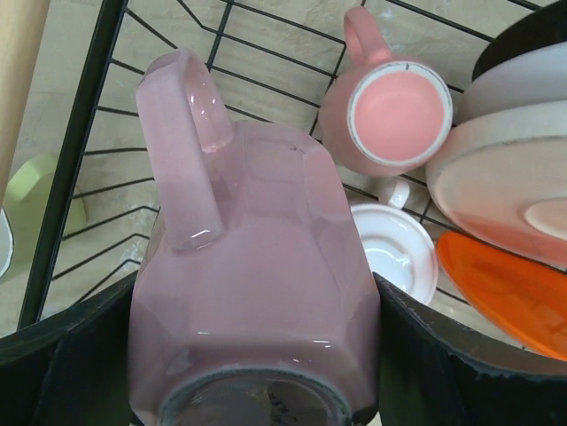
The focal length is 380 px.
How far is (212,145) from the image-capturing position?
12.7 cm

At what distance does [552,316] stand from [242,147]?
25.9cm

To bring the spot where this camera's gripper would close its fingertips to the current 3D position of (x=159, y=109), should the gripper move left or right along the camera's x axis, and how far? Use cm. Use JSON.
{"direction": "left", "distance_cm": 2.4}

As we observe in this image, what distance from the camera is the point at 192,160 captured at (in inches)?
4.08

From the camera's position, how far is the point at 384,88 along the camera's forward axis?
0.687 feet

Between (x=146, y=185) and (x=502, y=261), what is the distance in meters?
0.32

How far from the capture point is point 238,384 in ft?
0.30

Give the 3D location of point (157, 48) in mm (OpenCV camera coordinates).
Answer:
(-111, -144, 332)

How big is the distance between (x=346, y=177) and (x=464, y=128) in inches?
4.82

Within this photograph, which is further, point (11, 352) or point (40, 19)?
point (40, 19)

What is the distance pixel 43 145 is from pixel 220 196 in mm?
319

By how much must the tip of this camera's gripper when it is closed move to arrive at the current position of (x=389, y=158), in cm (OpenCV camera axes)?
(7.0, -5.6, 7.0)

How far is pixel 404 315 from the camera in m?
0.10

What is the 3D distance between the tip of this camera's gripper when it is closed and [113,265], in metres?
0.27

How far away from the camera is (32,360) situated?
2.78 inches

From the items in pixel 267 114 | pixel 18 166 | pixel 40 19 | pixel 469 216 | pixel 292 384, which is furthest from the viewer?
pixel 18 166

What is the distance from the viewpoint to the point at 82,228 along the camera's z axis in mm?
359

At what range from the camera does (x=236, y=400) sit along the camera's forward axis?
9.1 cm

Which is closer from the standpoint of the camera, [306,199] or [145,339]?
[145,339]

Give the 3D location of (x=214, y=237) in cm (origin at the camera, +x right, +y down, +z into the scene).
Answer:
(-1.9, 0.7, 10.5)

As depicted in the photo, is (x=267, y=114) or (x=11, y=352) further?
(x=267, y=114)

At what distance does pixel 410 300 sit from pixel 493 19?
0.31m

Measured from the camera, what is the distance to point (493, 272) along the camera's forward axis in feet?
0.97

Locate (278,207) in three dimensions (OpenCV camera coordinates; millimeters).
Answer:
(-2, -2, 116)

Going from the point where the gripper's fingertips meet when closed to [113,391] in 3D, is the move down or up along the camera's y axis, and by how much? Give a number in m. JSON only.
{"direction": "down", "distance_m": 0.025}

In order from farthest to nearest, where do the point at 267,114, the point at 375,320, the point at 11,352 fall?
the point at 267,114
the point at 375,320
the point at 11,352

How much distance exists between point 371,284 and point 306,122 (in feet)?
0.76
